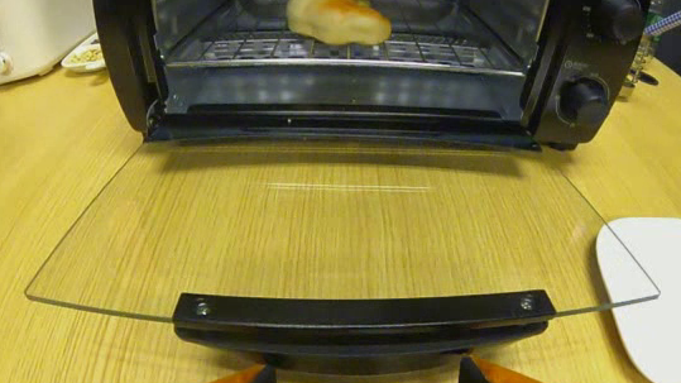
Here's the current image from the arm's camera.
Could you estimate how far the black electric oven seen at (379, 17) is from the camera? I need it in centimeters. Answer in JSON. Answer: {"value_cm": 22.9}
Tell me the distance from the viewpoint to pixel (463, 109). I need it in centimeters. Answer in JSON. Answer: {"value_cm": 24.6}
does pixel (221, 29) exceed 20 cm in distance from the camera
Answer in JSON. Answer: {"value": true}
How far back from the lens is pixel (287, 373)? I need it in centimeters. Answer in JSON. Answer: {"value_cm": 15.2}
